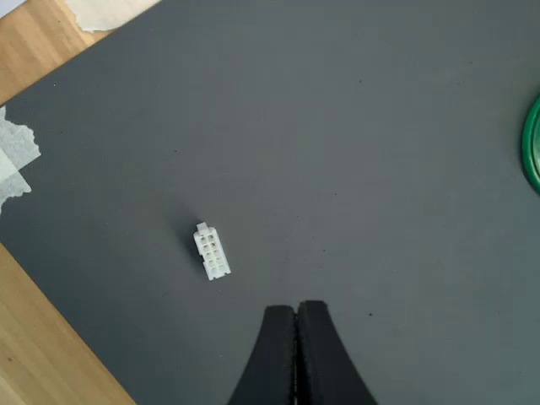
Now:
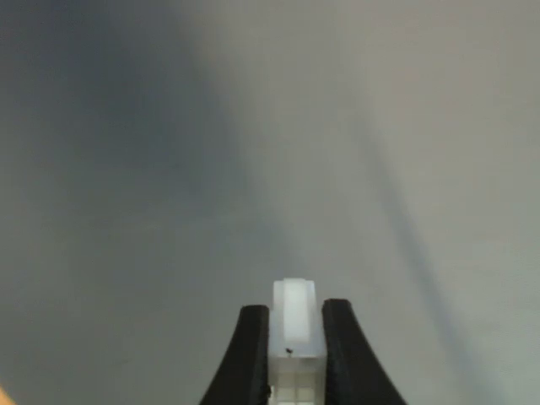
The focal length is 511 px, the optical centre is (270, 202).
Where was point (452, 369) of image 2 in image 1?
[382, 259]
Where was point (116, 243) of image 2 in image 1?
[161, 206]
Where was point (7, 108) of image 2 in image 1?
[93, 130]
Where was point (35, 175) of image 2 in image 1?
[110, 169]
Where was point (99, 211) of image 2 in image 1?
[148, 186]
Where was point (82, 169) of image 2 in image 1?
[137, 160]
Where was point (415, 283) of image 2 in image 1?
[341, 201]
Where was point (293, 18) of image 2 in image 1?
[239, 59]
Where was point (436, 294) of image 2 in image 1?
[356, 206]
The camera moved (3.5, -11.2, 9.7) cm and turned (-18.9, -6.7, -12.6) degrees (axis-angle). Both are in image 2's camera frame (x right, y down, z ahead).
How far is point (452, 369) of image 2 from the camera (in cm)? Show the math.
Same point in image 1: (382, 259)
Lens distortion: small
With the camera's turn undone = (382, 259) rotated by (18.9, 6.7, 12.6) degrees = (451, 120)
Parallax in y = 120 − 369 = -249 px
Pixels from centre = 120 − 202 = -82 px
Depth = (focal length × move down − pixels from centre × move ahead) ÷ parallax = (511 × (-11.2) − (-82) × 9.7) ÷ (-249) = (-5723.2 − (-795.4)) ÷ (-249) = -4927.8 ÷ (-249) = 19.8 cm
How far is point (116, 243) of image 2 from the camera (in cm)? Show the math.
Same point in image 1: (161, 206)
Lens distortion: small
With the camera's turn undone = (161, 206) rotated by (18.9, 6.7, 12.6) degrees = (239, 15)
Parallax in y = 15 − 243 = -228 px
Pixels from centre = 15 − 202 = -187 px
Depth = (focal length × move down − pixels from centre × move ahead) ÷ parallax = (511 × (-11.2) − (-187) × 9.7) ÷ (-228) = (-5723.2 − (-1813.9)) ÷ (-228) = -3909.3 ÷ (-228) = 17.1 cm
